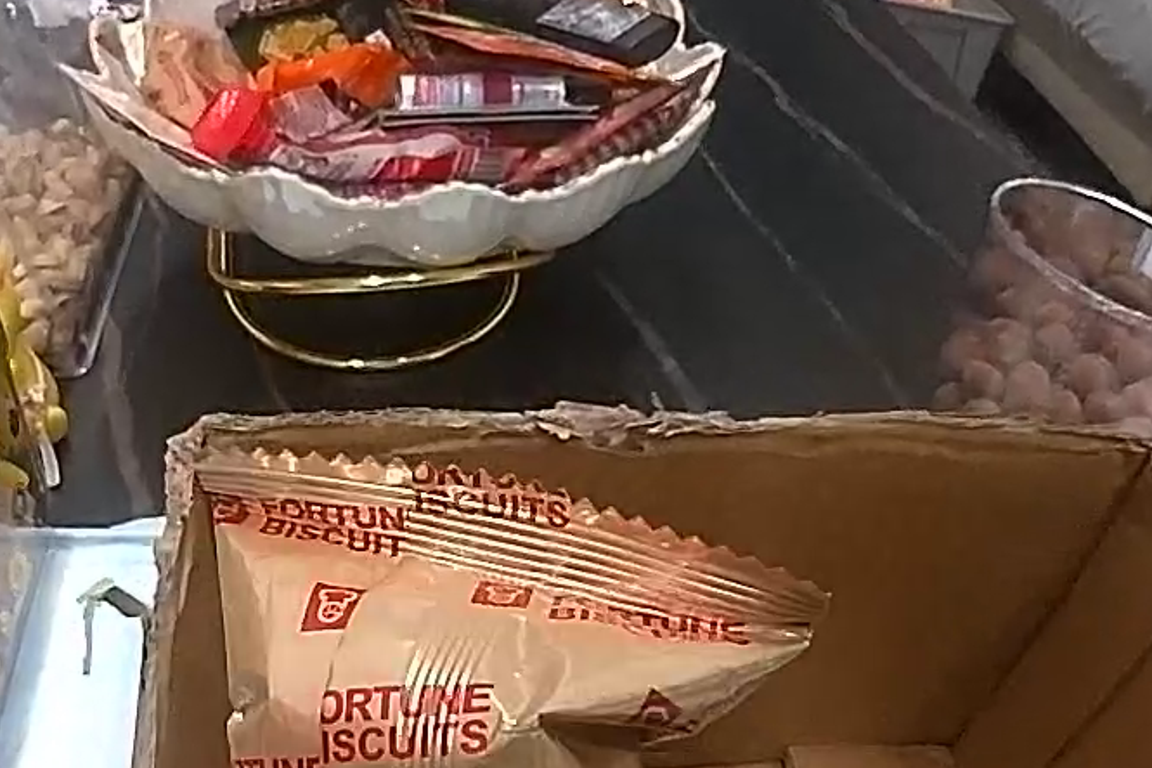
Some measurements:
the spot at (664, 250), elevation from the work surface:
0 mm.
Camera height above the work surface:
297 mm.
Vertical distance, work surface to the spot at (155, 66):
115 mm.
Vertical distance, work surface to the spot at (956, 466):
142 mm.
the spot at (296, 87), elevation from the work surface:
113 mm.
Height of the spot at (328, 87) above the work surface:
114 mm.
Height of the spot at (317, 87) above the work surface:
113 mm.
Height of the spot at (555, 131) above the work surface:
105 mm.
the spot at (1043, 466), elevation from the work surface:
142 mm.
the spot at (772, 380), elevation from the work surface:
0 mm.
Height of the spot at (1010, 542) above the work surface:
116 mm.
